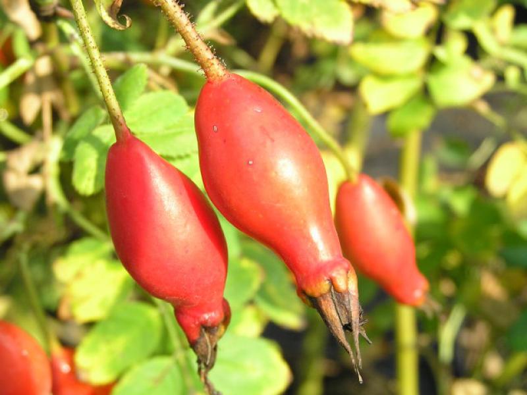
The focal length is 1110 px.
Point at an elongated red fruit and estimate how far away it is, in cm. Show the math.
Pixel: (276, 193)
Edges: (213, 80), (359, 361)
Span in pixels = √((359 - 213)² + (361 - 80)²) = 317 px
Physical span ≈ 3.4 cm
Distance from the camera = focal length × physical span / span in pixels = 1110 × 3.4 / 317 = 11.9 cm
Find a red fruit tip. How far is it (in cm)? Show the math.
Pixel: (343, 318)
Edges: (330, 284), (361, 382)
Span in pixels = √((361 - 330)² + (382 - 284)²) = 103 px
Physical span ≈ 1.1 cm
Distance from the camera = focal length × physical span / span in pixels = 1110 × 1.1 / 103 = 11.9 cm
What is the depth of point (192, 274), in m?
0.123
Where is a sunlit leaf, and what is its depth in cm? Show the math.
Pixel: (118, 342)
Edges: (80, 375), (157, 310)
Span in pixels = √((157 - 80)² + (375 - 310)²) = 101 px
Physical span ≈ 1.5 cm
Distance from the camera = focal length × physical span / span in pixels = 1110 × 1.5 / 101 = 16.5 cm
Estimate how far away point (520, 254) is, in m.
0.199
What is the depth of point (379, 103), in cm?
18.9
